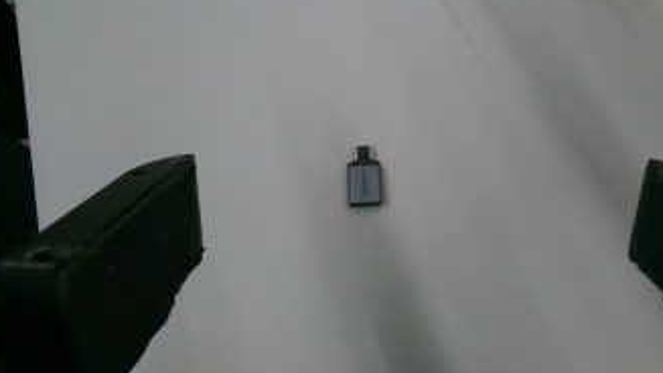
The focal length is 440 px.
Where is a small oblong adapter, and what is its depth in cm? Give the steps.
Location: (363, 179)
Edge pixels: (364, 146), (364, 205)
Size in pixels = 205 - 146 = 59 px
Real size ≈ 2.6 cm
Depth = focal length × real size / size in pixels = 440 × 2.6 / 59 = 19.4 cm
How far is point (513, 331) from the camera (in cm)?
16.8
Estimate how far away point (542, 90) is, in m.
0.21
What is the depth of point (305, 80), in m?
0.21
